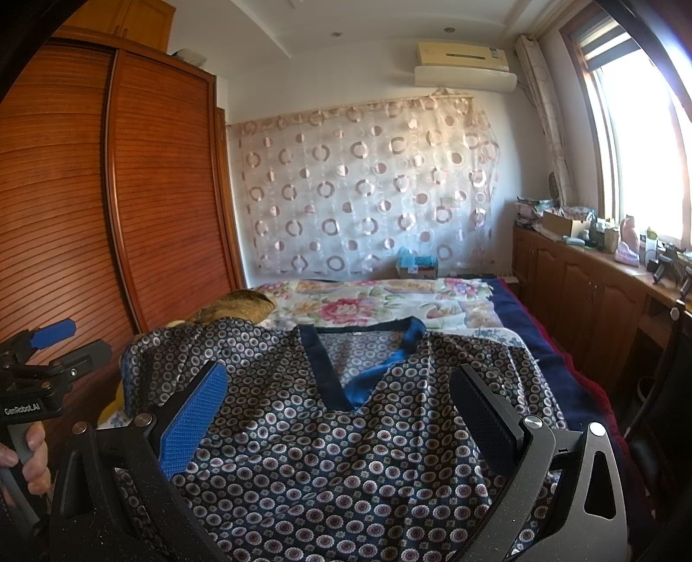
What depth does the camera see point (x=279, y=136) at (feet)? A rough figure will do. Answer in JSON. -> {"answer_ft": 6}
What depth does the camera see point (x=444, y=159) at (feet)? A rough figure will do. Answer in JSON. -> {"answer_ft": 6}
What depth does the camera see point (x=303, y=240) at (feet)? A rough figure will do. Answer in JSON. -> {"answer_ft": 7}
